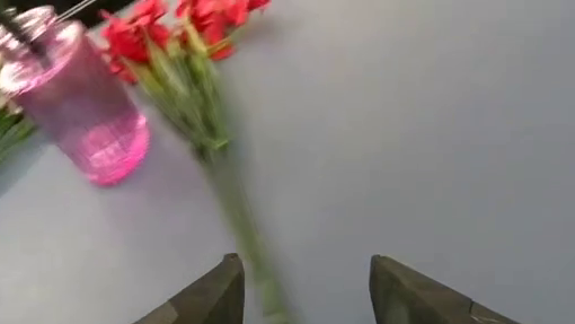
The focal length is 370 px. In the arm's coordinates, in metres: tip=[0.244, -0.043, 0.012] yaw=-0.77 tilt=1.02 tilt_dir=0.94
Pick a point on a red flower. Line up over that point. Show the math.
Red flower: at (182, 33)
Spot straight below the gripper: (321, 308)
Offset right in the picture ~ -0.082 m
Offset up in the picture ~ 0.203 m
Picture right, in the arm's axes = (cos(yaw), sin(yaw)) = (cos(-0.77), sin(-0.77)) = (0.718, -0.696)
Picture up, in the arm's axes = (-sin(yaw), cos(yaw)) = (0.696, 0.718)
Move = offset right * picture right + offset up * picture up = -0.082 * (0.718, -0.696) + 0.203 * (0.696, 0.718) = (0.082, 0.203) m
Target = tip + move = (0.244, -0.043) + (0.082, 0.203) = (0.326, 0.160) m
Length of the move = sqrt(0.082**2 + 0.203**2) = 0.219 m
Lined up before the move (within 0.02 m)? 0.219 >= 0.02, so no
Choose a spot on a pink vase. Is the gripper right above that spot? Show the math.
Pink vase: at (80, 107)
Spot straight below the gripper: (321, 308)
Offset right in the picture ~ -0.109 m
Offset up in the picture ~ 0.098 m
Picture right, in the arm's axes = (cos(yaw), sin(yaw)) = (cos(-0.77), sin(-0.77)) = (0.718, -0.696)
Picture up, in the arm's axes = (-sin(yaw), cos(yaw)) = (0.696, 0.718)
Move = offset right * picture right + offset up * picture up = -0.109 * (0.718, -0.696) + 0.098 * (0.696, 0.718) = (-0.010, 0.146) m
Target = tip + move = (0.244, -0.043) + (-0.010, 0.146) = (0.234, 0.103) m
Length of the move = sqrt((-0.010)**2 + 0.146**2) = 0.146 m
Lined up (within 0.02 m)? 0.146 >= 0.02, so no
